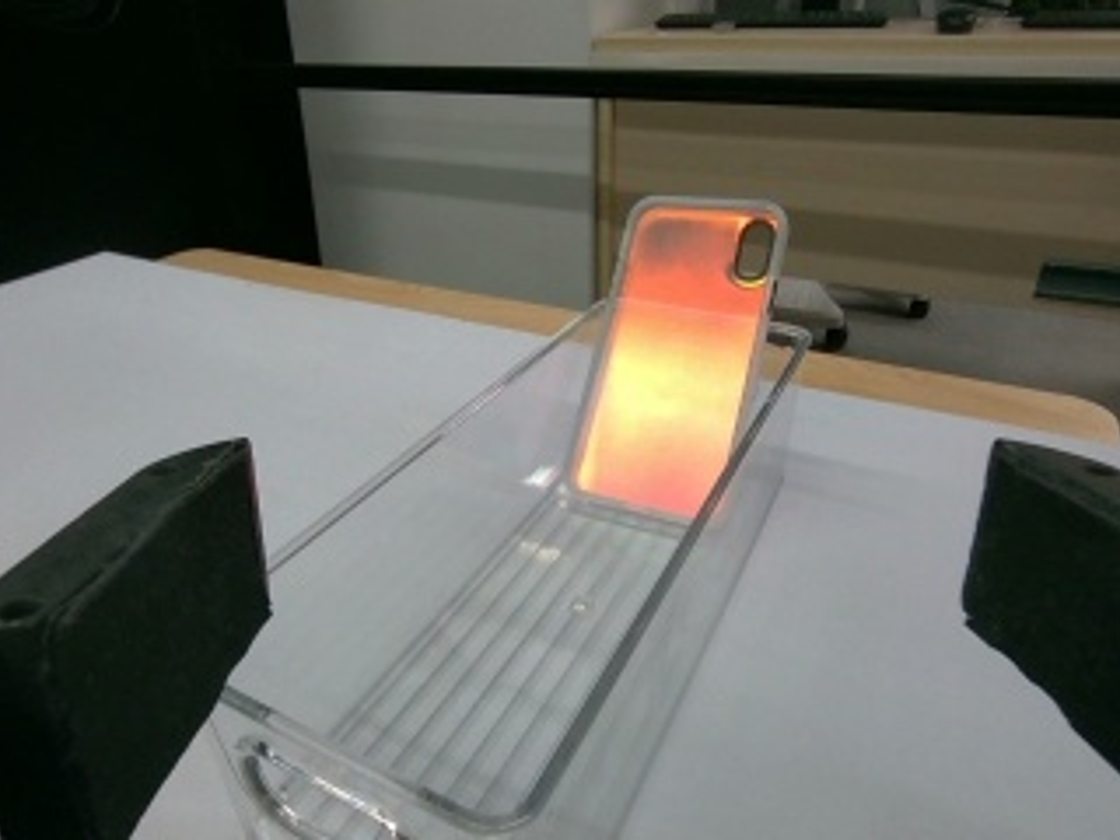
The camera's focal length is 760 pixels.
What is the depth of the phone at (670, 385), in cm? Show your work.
Actual span ≈ 14.5 cm
Opposite edges: (642, 510), (714, 200)
Span in pixels = √((714 − 642)² + (510 − 200)²) = 318 px
Distance from the camera = focal length × actual span ÷ span in pixels = 760 × 14.5 ÷ 318 = 34.7 cm
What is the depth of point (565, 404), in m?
0.342
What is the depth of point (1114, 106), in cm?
85.9
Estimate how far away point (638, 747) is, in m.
0.199
